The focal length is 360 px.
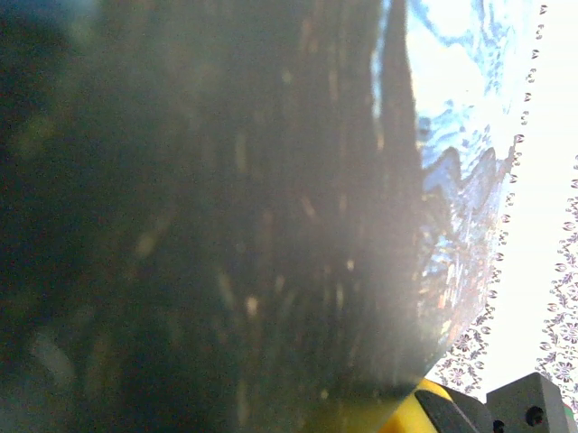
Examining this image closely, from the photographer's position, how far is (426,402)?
0.193ft

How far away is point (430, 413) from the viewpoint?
56 millimetres

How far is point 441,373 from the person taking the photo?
1.940ft

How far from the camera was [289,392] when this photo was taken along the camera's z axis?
0.047 meters

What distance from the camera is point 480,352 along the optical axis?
1.830 ft

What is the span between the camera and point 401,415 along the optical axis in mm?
56
